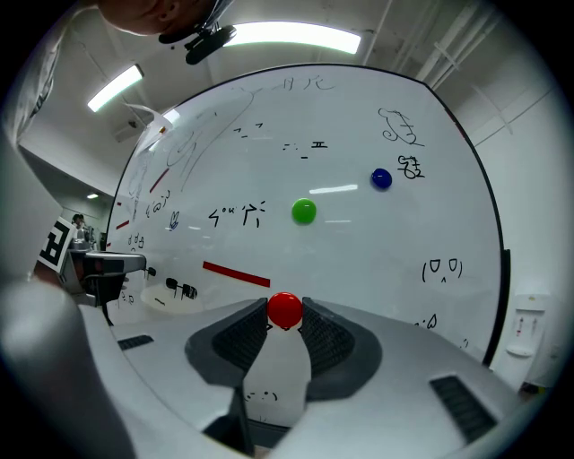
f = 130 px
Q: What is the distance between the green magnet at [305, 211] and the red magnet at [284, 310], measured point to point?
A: 10.8 centimetres
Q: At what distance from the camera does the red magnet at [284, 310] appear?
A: 10.4 centimetres
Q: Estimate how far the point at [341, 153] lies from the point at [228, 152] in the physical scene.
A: 19.0 centimetres
